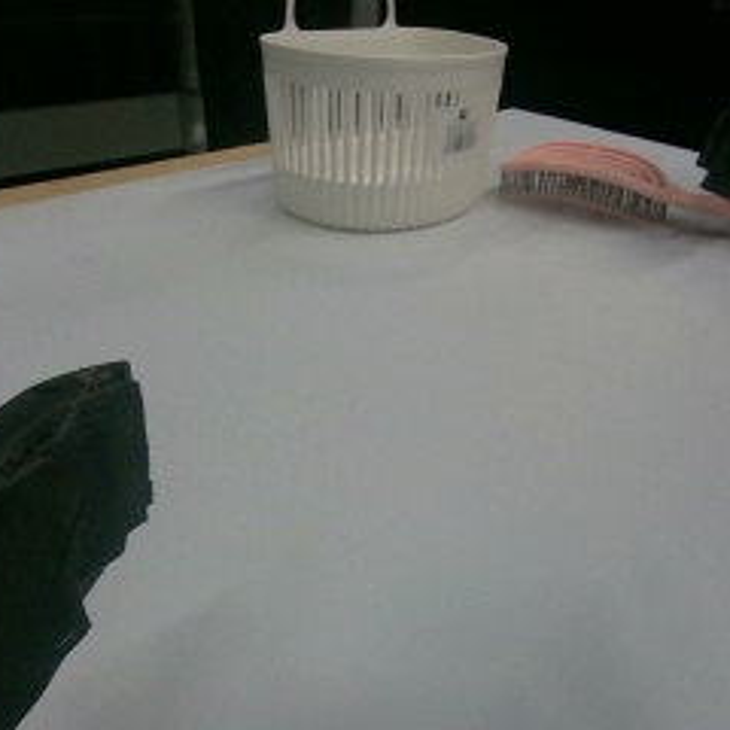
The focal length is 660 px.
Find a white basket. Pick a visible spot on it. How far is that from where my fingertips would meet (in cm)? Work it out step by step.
Where the fingertips would meet: at (460, 409), depth ≈ 11.4 cm
White basket: at (378, 92), depth ≈ 35.8 cm
Ahead = object depth − fingertip depth = 35.8 − 11.4 = 24.4 cm
Right of the fingertips ≈ -2.4 cm
Down from the fingertips ≈ -15.6 cm
Distance = √(ahead² + right² + down²) = √(24.4² + (-2.4)² + (-15.6)²) = 29.1 cm
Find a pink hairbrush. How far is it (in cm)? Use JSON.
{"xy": [594, 174], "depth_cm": 44.4}
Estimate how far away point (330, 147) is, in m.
0.383
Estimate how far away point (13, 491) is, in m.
0.062
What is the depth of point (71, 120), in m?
1.686
